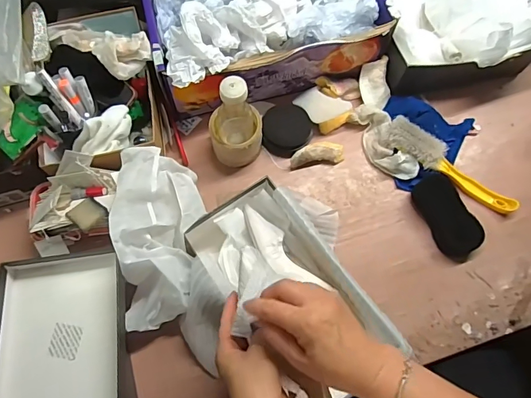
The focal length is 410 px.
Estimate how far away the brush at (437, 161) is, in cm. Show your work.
Edge pixels: (390, 127), (517, 209)
Real span across the line of sight ~ 25.2 cm
Span in pixels = sqrt((517 - 390)**2 + (209 - 127)**2) = 151 px
Distance = focal length * real span / span in pixels = 410 * 25.2 / 151 = 68.4 cm
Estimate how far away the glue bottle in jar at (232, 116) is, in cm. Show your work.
Edge pixels: (235, 75), (235, 168)
Real span across the line of sight ~ 14.9 cm
Span in pixels = 168 - 75 = 93 px
Distance = focal length * real span / span in pixels = 410 * 14.9 / 93 = 65.7 cm
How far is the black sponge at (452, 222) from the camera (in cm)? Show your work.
Edge pixels: (420, 179), (471, 254)
Real span across the line of sight ~ 14.5 cm
Span in pixels = sqrt((471 - 420)**2 + (254 - 179)**2) = 91 px
Distance = focal length * real span / span in pixels = 410 * 14.5 / 91 = 65.3 cm
